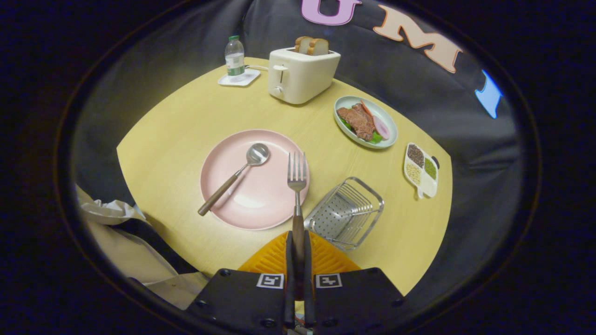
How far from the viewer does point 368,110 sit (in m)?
0.38

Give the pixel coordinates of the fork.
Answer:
(297, 179)

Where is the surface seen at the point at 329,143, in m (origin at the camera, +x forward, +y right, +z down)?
(0.353, 0.068, -0.082)

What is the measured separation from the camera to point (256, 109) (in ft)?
1.21

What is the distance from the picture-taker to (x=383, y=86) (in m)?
0.48

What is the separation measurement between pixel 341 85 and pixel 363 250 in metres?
0.60

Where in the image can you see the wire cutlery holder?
(345, 213)

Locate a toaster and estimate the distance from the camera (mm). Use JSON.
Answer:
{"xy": [301, 74], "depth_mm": 278}

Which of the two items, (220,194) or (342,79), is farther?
(342,79)

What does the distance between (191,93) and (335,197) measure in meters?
0.64

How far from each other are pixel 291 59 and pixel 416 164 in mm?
444

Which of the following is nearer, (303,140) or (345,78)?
(303,140)

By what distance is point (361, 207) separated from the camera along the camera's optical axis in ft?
0.96

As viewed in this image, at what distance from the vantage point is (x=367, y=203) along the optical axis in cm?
30.4

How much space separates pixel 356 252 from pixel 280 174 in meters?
0.24

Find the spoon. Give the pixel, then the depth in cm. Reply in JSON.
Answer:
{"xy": [234, 177], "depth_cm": 27.0}

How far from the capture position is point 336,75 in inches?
21.85

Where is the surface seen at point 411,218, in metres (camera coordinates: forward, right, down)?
(0.296, 0.282, 0.133)

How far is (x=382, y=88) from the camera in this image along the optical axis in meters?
0.49

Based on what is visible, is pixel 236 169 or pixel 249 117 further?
pixel 249 117

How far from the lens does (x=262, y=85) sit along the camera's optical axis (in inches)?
16.35
